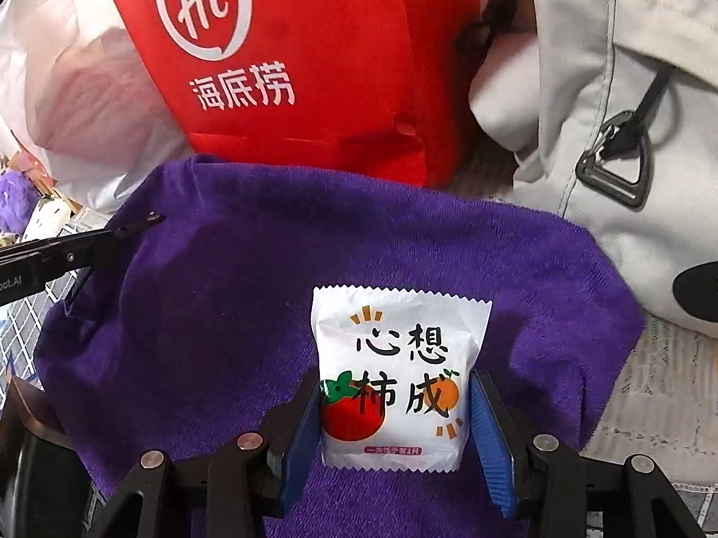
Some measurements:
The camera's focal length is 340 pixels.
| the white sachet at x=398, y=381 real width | 51 mm |
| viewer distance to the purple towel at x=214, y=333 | 175 mm |
